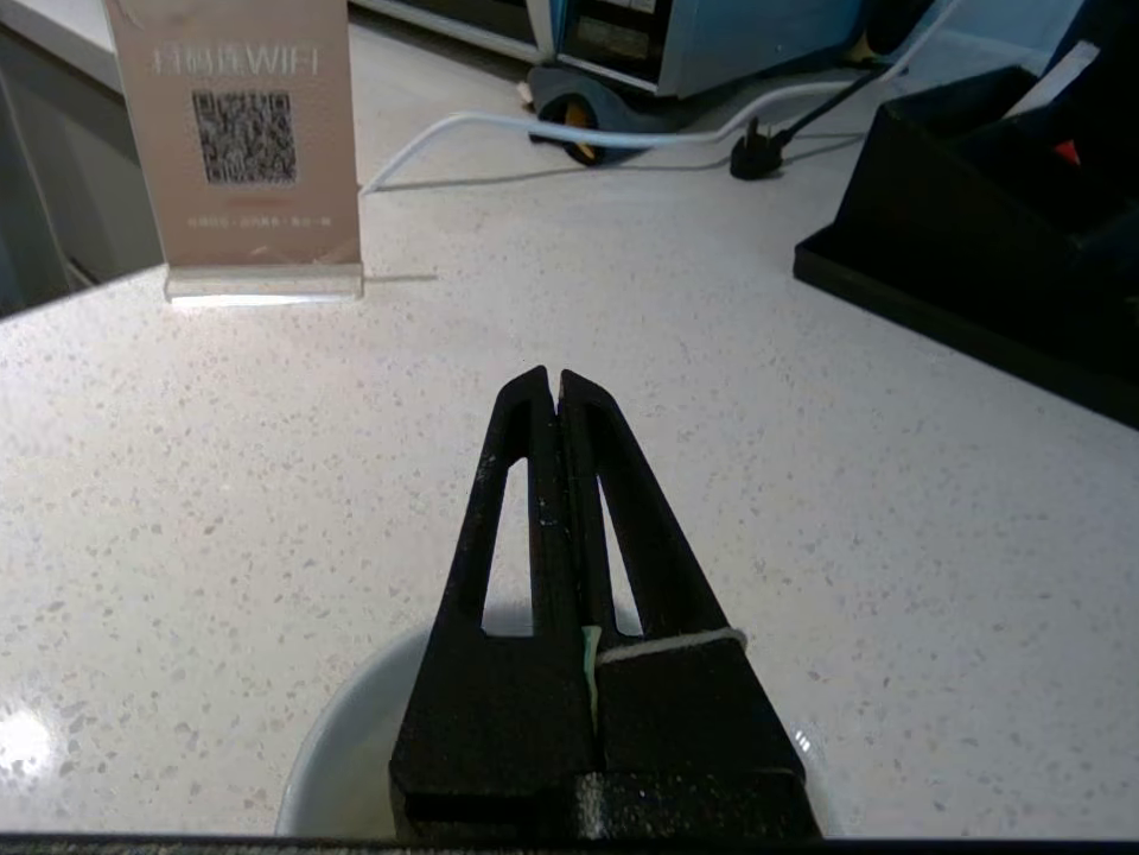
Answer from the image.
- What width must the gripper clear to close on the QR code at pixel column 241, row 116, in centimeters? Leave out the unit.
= 4.3
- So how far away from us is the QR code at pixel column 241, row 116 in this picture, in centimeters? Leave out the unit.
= 35.5
